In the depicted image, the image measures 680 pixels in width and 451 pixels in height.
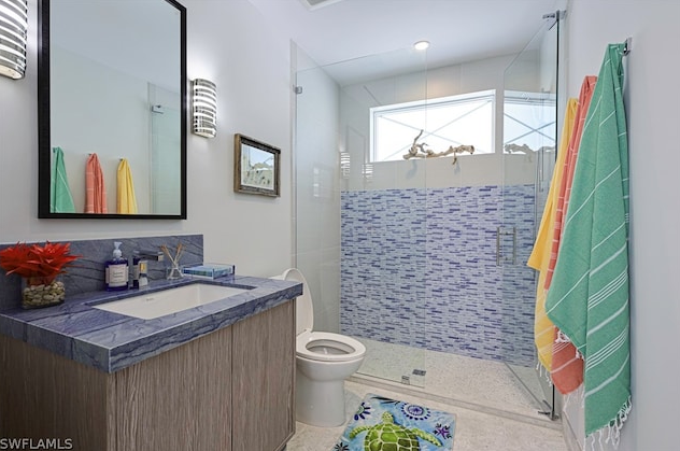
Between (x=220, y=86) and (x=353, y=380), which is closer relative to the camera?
(x=220, y=86)

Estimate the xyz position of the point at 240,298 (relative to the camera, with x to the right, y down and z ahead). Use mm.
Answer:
(-374, 276, 1202)

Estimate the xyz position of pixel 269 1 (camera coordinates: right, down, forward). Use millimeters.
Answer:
(-445, -1415, 2024)

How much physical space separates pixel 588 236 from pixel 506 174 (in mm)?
1625

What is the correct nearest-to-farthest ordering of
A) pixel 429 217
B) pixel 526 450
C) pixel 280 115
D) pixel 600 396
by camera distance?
pixel 600 396 < pixel 526 450 < pixel 280 115 < pixel 429 217

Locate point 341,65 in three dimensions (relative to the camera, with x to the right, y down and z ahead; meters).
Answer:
(0.01, -1.30, 2.59)

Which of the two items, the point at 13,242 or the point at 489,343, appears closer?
the point at 13,242

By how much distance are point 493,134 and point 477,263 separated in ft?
3.70

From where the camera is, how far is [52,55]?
1.11 meters

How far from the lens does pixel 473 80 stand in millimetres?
2774

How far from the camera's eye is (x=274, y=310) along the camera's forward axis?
1382 mm

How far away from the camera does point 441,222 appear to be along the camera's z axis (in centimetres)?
288

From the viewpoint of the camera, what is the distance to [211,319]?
1011mm

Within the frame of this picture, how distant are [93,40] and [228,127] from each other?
710 mm

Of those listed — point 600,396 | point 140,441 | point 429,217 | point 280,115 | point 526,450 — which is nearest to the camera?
point 140,441

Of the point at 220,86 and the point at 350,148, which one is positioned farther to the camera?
the point at 350,148

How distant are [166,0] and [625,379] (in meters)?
2.36

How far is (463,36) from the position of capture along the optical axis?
7.74 ft

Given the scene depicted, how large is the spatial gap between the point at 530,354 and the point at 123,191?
2.66 metres

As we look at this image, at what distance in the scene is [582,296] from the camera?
108 centimetres

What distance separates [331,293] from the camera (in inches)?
108

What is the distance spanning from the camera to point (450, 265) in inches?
113

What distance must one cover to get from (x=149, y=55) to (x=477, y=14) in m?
1.99
